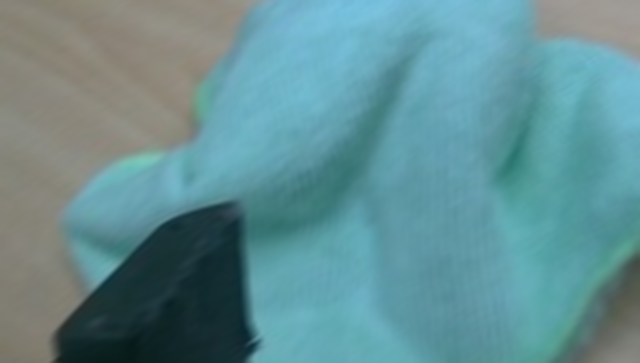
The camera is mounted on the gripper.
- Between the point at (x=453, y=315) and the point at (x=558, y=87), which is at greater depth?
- the point at (x=558, y=87)
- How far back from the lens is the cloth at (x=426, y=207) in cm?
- 14.7cm
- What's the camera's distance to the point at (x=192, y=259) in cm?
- 8.2cm
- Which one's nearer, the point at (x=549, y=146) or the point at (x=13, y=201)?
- the point at (x=549, y=146)
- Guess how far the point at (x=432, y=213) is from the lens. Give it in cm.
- 14.6cm
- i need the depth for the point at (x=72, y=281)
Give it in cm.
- 19.1cm
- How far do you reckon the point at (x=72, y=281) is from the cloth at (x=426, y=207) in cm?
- 10.2cm
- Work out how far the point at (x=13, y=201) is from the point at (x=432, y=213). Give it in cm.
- 13.6cm
